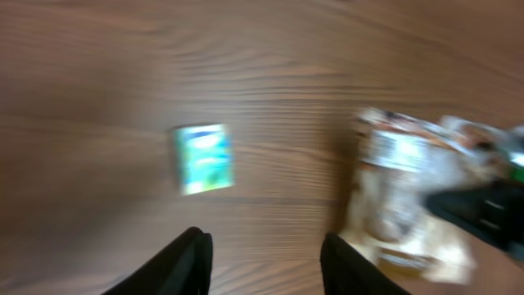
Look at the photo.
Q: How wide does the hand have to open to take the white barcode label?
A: Approximately 1.6 inches.
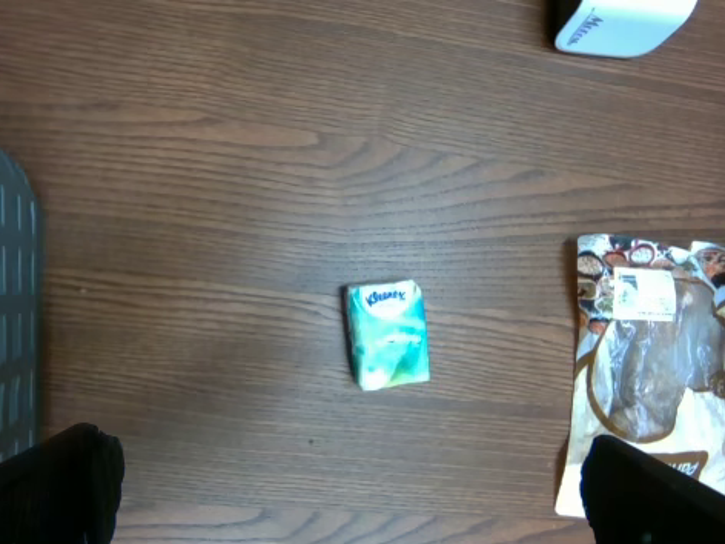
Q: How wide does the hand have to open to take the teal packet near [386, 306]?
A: Approximately 2.1 inches.
